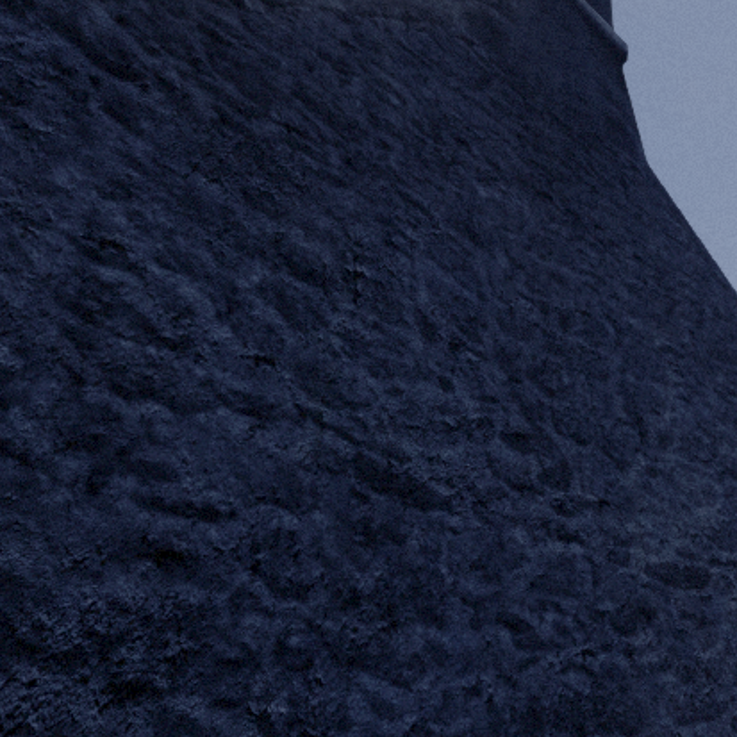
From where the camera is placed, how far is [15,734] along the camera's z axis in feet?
4.42

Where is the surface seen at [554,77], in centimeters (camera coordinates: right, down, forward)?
(133, -202, 427)

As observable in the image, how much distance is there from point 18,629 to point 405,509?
1309 millimetres

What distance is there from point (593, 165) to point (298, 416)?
310 cm

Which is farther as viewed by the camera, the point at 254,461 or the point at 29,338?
the point at 254,461

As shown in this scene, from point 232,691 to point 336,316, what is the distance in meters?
1.44

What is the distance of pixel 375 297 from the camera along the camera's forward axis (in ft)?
8.46

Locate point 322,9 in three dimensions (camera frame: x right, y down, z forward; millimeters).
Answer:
(-218, -1768, 3148)

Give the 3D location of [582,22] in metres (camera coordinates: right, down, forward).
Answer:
(1.75, -2.75, 4.93)

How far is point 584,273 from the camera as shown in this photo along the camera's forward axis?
3.54 m

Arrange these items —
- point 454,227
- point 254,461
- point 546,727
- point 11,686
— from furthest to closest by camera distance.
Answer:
point 454,227, point 546,727, point 254,461, point 11,686

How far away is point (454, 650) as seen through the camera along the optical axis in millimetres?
2074

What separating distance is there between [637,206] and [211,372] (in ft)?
11.5

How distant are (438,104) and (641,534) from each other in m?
2.62

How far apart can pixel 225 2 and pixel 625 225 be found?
9.04ft

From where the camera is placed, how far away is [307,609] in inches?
72.7

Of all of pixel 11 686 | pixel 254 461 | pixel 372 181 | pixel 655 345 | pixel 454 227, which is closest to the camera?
pixel 11 686

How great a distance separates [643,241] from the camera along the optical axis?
4028 mm

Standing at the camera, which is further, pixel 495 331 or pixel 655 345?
pixel 655 345

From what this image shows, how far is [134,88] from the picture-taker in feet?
7.64

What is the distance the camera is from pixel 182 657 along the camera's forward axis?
5.25 ft

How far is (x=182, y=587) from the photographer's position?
1680 mm

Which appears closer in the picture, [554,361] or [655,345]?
[554,361]
